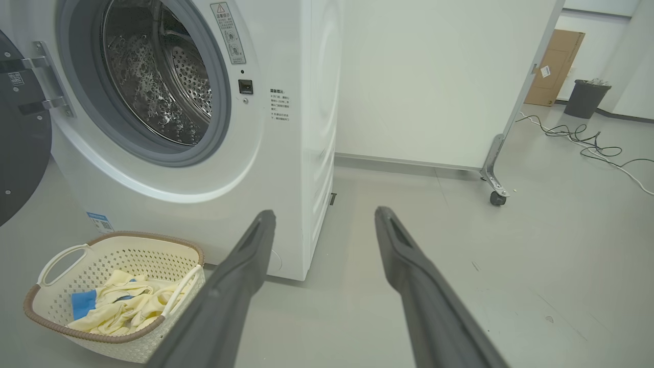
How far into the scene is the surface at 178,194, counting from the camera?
20.9 in
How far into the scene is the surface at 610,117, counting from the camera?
81.8 in
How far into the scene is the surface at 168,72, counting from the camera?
23.3 in
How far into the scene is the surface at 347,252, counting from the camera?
27.8 in
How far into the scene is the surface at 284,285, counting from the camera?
24.1 in
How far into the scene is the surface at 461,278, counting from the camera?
25.6 in
